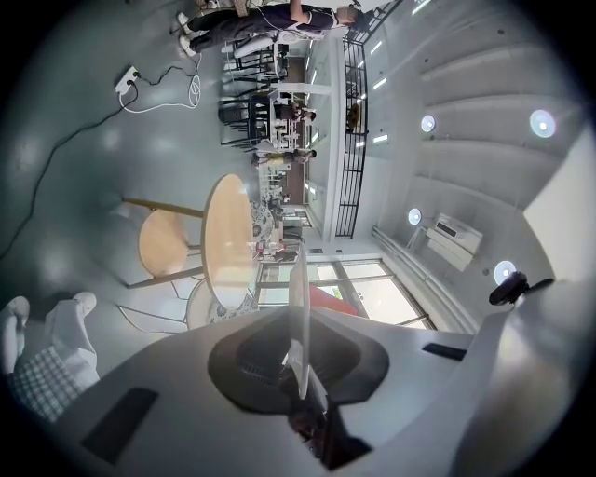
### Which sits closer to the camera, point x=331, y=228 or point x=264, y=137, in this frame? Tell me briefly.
Point x=264, y=137, by the look of it.

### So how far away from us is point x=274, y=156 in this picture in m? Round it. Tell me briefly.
Close to 3.5 m.

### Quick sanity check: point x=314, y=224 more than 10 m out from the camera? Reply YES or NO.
NO

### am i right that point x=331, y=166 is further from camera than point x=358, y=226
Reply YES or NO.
NO

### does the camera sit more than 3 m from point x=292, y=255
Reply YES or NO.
YES

